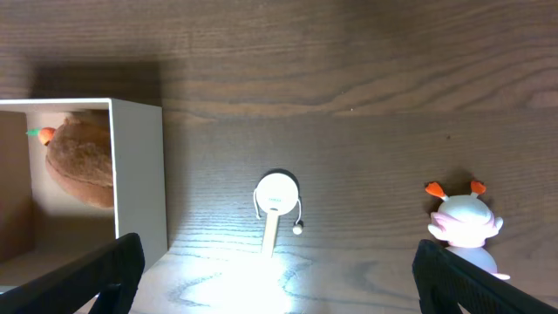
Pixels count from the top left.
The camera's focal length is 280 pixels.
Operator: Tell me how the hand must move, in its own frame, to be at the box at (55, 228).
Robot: 29.3 cm left, 16.8 cm down, 22.2 cm forward.
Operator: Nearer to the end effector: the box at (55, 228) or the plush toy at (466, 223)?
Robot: The plush toy.
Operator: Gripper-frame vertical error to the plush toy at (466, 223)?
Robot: 11.6 cm down.
